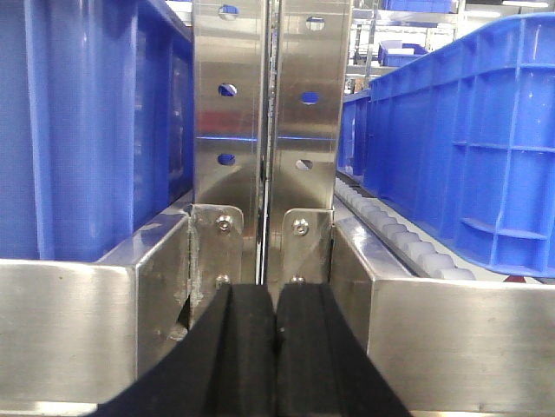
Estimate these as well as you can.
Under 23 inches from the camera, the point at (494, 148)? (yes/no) Yes.
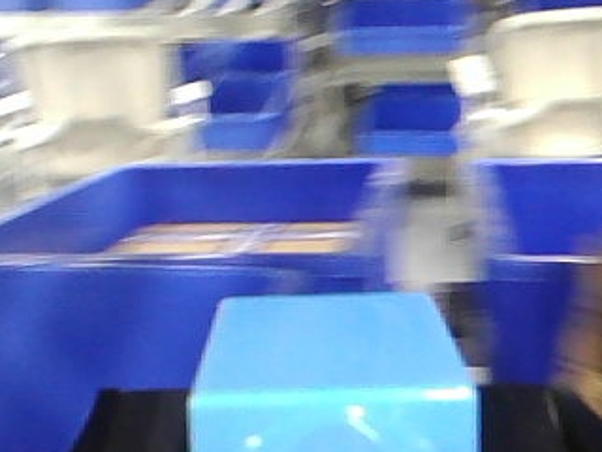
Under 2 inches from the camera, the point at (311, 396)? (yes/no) No.
